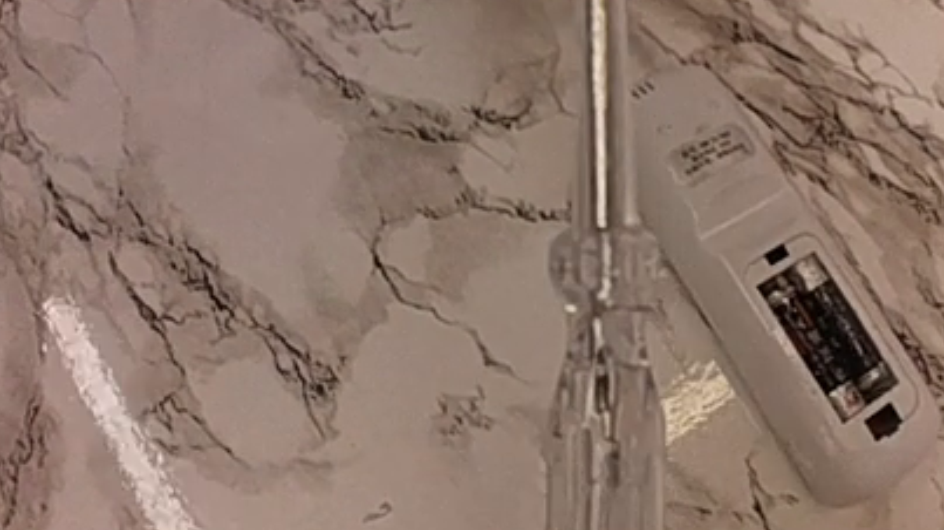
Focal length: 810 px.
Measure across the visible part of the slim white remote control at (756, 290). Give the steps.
Physical size ≈ 4.2 cm
Endpoints: (709, 322), (830, 242)
Size in pixels = √((830 - 709)² + (322 - 242)²) = 145 px
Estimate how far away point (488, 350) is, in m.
0.224
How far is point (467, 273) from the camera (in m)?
0.233
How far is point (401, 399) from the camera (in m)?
0.216
